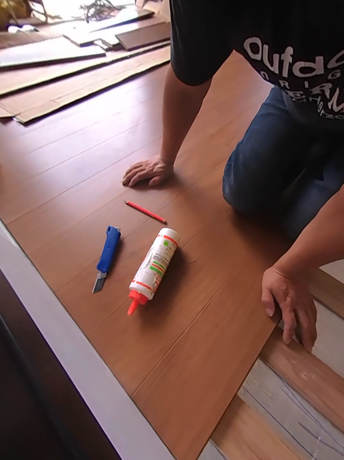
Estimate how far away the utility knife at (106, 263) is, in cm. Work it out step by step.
Edge pixels: (115, 227), (97, 292)
Physical size across the view ~ 16.8 cm
Apparent size = sqrt((115 - 97)**2 + (292 - 227)**2) = 67 px
Focal length ~ 200 px
Distance from the camera = focal length * physical size / apparent size = 200 * 16.8 / 67 = 50.1 cm
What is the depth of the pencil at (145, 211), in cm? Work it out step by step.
Edge pixels: (124, 201), (166, 222)
Physical size across the view ~ 14.0 cm
Apparent size = sqrt((166 - 124)**2 + (222 - 201)**2) = 47 px
Distance from the camera = focal length * physical size / apparent size = 200 * 14.0 / 47 = 59.6 cm
